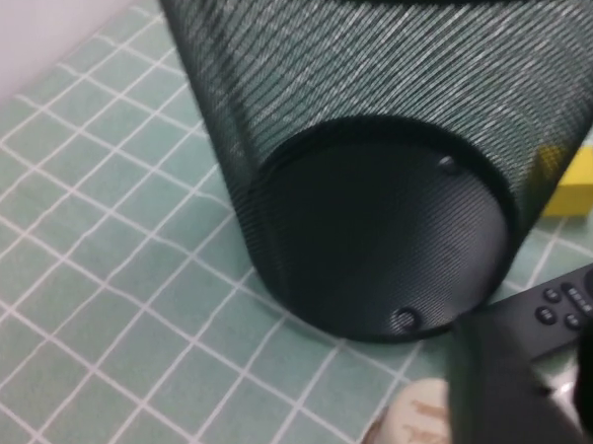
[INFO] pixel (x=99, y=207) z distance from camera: 18.3 in
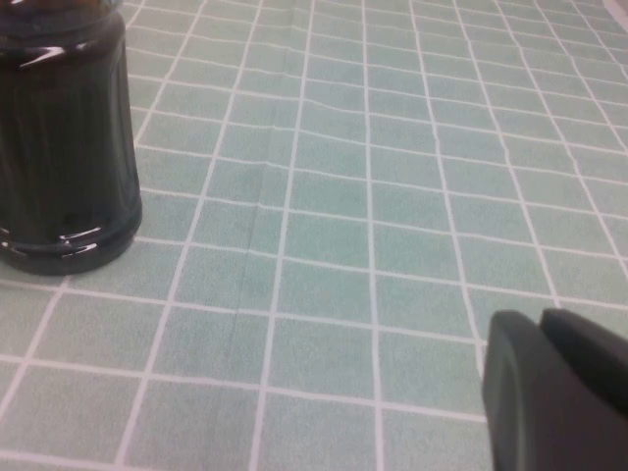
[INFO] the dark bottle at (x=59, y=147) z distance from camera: 10.1 in
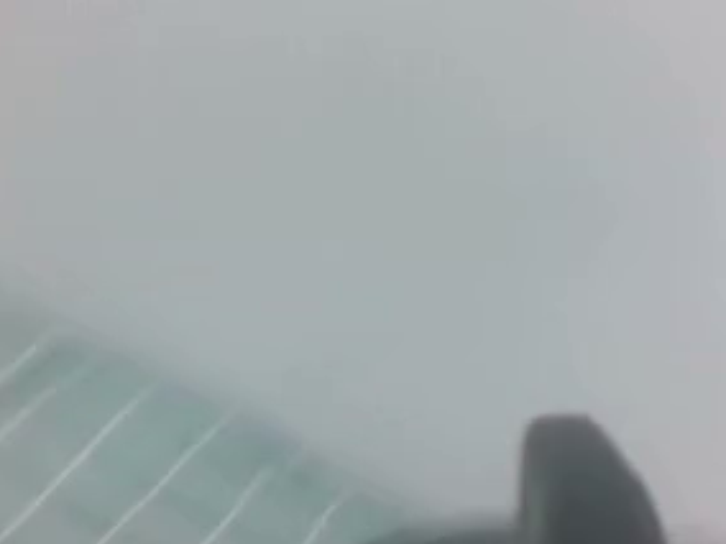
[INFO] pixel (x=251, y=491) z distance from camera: 35.5 in
